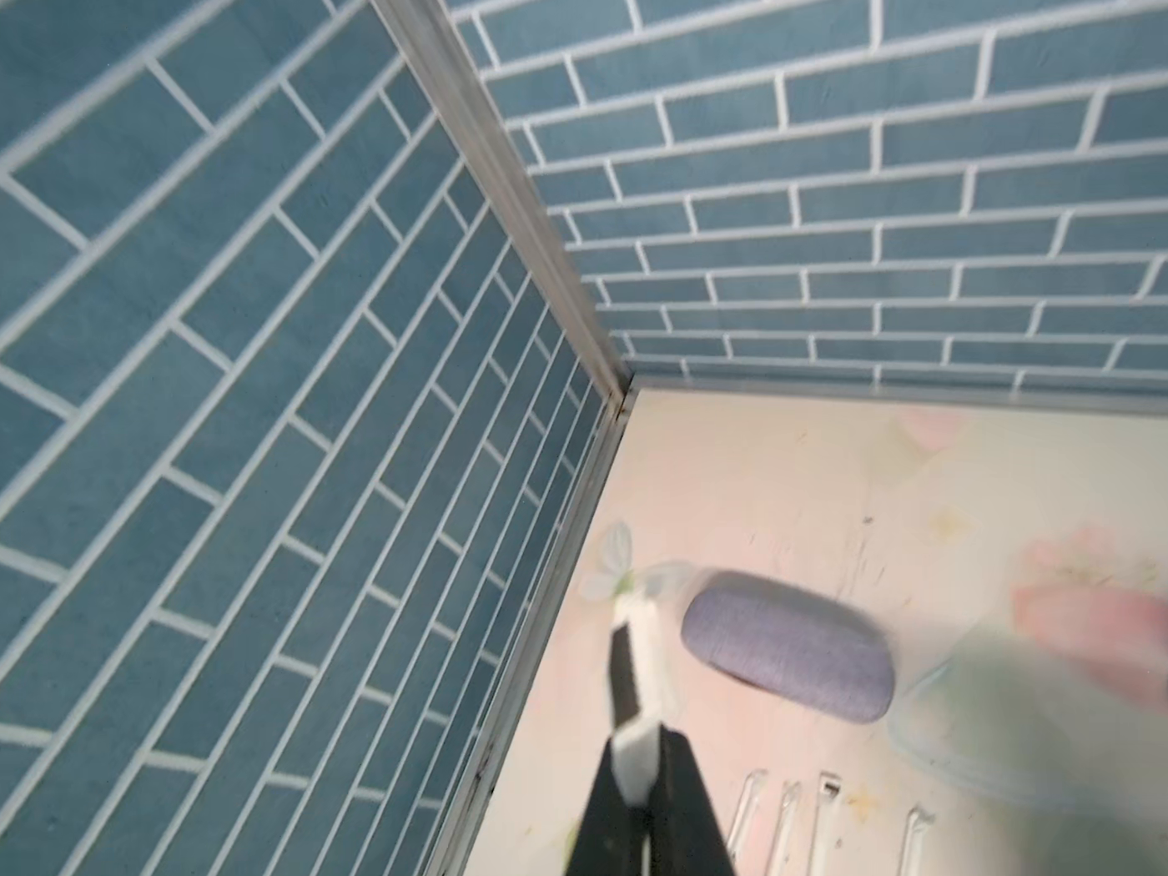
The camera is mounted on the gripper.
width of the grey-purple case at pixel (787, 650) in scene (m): 0.09
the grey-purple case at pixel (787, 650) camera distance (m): 0.43
